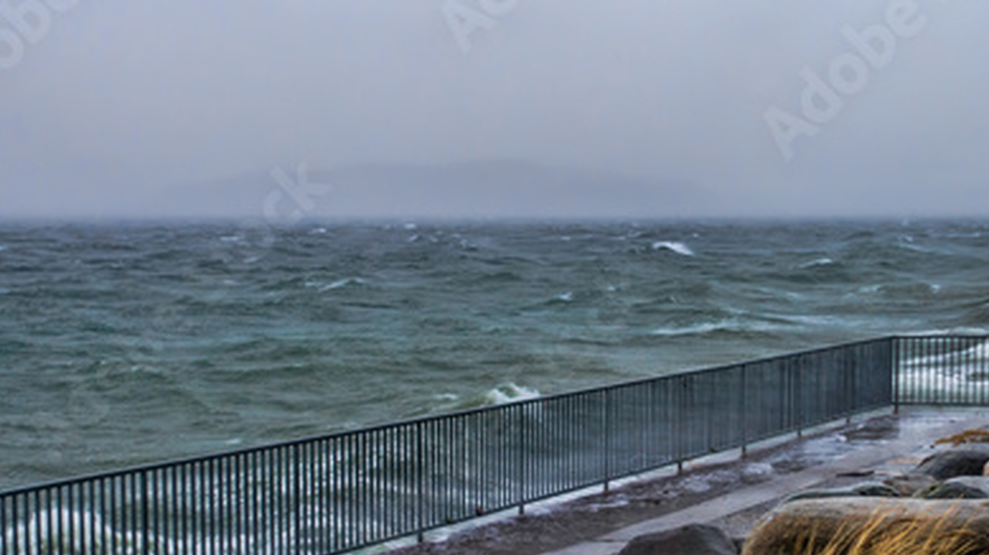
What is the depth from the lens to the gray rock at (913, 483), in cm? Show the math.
Edge pixels: (886, 483), (936, 481)
Actual size across the line of sight: about 36.6 cm
Apparent size = sqrt((936 - 886)^2 + (483 - 481)^2) = 50 px
Focal length: about 1290 px
Depth = focal length * actual size / apparent size = 1290 * 36.6 / 50 = 944.3 cm
